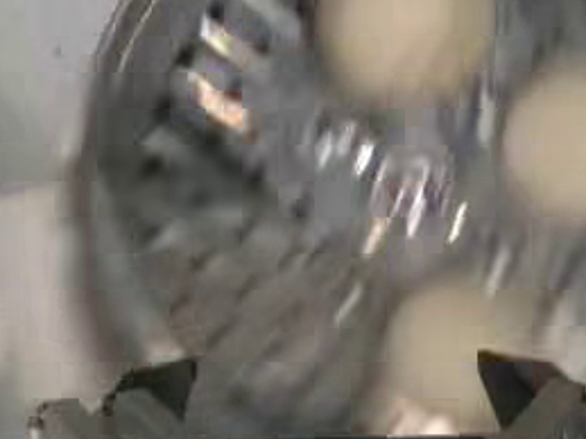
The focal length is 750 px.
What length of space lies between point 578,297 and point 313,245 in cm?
13.0

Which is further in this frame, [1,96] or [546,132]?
[1,96]

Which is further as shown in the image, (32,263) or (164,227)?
(164,227)

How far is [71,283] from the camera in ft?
0.894

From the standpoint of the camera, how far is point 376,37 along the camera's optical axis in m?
0.314

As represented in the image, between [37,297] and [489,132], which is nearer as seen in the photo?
[37,297]

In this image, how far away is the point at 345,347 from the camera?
0.347 metres

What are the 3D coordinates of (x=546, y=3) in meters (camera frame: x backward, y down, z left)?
(-0.327, -0.096, -0.113)

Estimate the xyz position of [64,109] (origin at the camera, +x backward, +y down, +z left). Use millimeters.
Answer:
(-451, -66, 137)

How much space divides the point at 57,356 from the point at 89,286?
2.9 centimetres

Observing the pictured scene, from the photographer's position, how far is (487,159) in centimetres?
33.5

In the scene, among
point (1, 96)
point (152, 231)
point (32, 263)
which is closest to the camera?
point (32, 263)

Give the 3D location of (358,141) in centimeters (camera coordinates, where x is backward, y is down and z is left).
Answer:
(-32.9, -3.5, -2.9)

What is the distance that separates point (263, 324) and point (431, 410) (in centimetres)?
8.4

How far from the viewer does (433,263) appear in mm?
341

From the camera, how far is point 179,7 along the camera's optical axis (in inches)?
12.02

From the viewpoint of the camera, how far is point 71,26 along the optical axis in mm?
441

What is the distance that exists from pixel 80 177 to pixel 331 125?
0.368ft

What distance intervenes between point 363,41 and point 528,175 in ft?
0.319

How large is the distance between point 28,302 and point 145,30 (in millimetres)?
116

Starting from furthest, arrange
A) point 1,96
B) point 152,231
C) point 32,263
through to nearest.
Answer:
1. point 1,96
2. point 152,231
3. point 32,263

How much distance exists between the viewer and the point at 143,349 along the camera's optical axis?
0.304m

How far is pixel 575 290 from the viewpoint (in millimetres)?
350
